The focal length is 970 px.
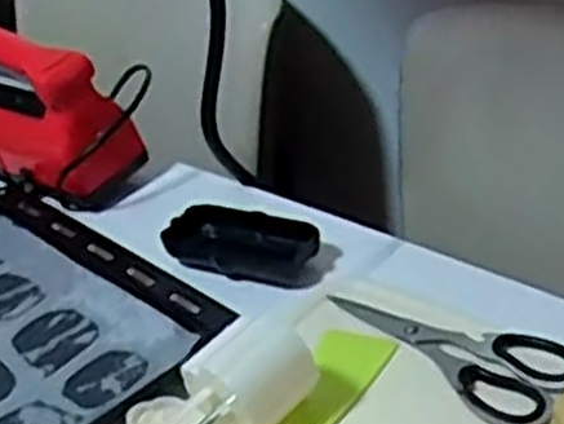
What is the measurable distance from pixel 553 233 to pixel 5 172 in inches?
18.89

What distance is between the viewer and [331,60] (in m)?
1.050

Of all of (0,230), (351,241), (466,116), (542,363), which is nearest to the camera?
(542,363)

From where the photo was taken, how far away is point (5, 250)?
0.751 meters

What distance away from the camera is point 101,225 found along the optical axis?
2.446ft

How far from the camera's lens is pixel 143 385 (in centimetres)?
59.3

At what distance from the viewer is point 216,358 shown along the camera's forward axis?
52.0cm

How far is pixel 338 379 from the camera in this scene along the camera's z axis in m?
0.575

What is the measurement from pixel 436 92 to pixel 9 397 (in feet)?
1.476

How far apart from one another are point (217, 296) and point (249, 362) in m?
0.137

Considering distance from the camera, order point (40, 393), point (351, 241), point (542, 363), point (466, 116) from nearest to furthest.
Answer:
point (542, 363)
point (40, 393)
point (351, 241)
point (466, 116)

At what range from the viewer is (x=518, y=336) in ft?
1.885

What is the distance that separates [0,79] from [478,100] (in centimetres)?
40.6

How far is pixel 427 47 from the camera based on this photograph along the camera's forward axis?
33.10 inches

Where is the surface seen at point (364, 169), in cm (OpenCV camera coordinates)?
(9.4, -4.8, 110.0)

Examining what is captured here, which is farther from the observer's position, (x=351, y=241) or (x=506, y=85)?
(x=506, y=85)

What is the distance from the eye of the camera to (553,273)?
89.3cm

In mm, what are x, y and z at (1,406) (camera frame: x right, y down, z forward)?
(-168, 117, 610)

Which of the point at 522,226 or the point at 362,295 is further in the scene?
the point at 522,226

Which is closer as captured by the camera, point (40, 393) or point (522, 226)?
point (40, 393)

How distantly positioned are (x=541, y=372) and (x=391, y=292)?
0.125 m

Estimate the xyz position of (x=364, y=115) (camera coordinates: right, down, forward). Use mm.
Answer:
(92, -107, 1072)

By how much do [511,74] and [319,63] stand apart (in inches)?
11.67
